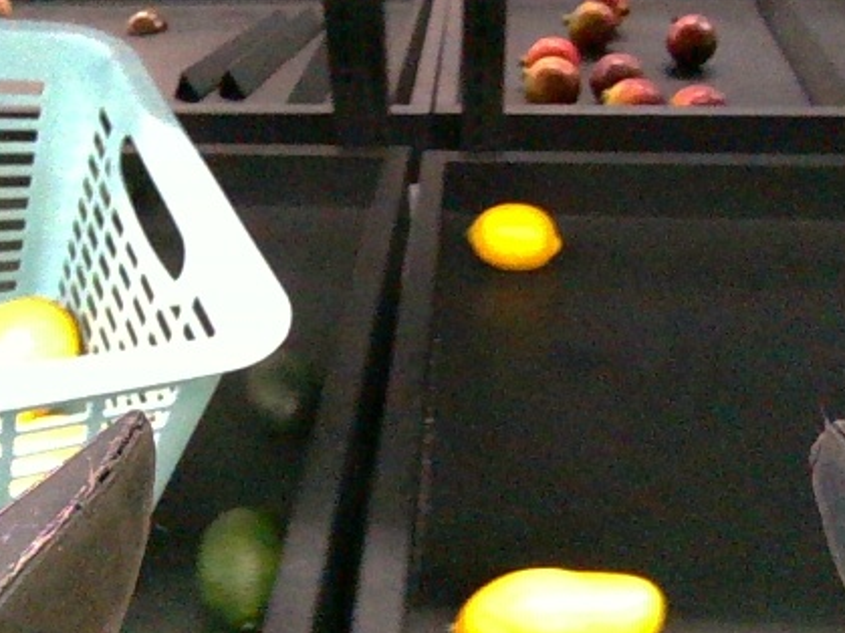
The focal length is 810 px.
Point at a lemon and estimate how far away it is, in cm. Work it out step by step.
Pixel: (541, 623)
Edges: (454, 625), (662, 625)
Size in the image = 662 - 454 = 208 px
True size: about 11.8 cm
Depth = focal length * true size / size in the image = 810 * 11.8 / 208 = 46.0 cm
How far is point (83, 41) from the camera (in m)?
0.46
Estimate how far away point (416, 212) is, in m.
0.77
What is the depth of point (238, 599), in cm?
43.7
